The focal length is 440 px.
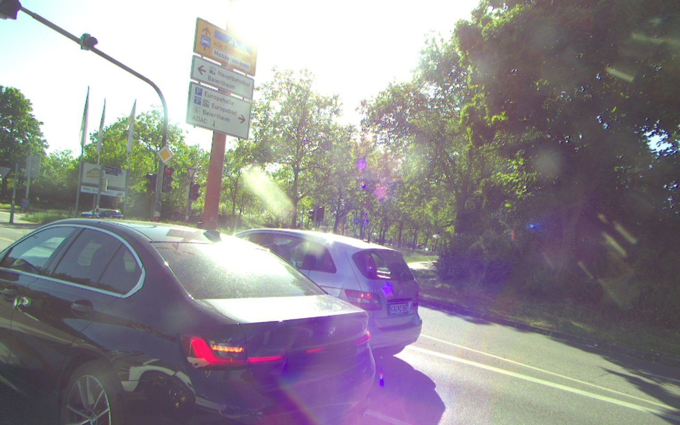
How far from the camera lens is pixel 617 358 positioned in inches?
333

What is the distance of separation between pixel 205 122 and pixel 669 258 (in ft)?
48.9

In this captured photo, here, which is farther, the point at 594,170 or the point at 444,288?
the point at 444,288

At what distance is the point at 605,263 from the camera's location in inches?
504

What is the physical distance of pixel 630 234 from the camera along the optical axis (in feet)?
53.3

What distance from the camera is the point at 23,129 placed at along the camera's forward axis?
188ft

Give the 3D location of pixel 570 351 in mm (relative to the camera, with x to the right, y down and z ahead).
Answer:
(4659, 2701, 8471)

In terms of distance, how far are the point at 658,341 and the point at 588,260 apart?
384cm

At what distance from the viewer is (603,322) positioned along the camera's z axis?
11.2m

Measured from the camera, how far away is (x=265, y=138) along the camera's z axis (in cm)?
3530

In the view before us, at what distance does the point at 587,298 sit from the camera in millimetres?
12593

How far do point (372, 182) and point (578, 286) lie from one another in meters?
19.2

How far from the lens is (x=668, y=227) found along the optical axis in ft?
45.0

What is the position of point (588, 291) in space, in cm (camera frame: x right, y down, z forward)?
(736, 226, 1254)

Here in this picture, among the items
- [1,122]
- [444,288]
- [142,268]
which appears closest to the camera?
[142,268]

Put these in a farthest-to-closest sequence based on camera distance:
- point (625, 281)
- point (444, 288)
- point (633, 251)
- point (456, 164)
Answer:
point (456, 164)
point (444, 288)
point (633, 251)
point (625, 281)

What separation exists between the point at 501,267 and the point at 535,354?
24.1 feet

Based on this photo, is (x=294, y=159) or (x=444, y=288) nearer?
(x=444, y=288)

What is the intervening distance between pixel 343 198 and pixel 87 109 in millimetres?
25136

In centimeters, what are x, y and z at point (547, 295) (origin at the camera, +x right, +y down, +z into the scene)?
(650, 248, 1332)

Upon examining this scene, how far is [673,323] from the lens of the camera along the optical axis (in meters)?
10.5

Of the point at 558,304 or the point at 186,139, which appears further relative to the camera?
the point at 186,139

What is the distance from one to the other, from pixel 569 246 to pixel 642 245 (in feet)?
10.4
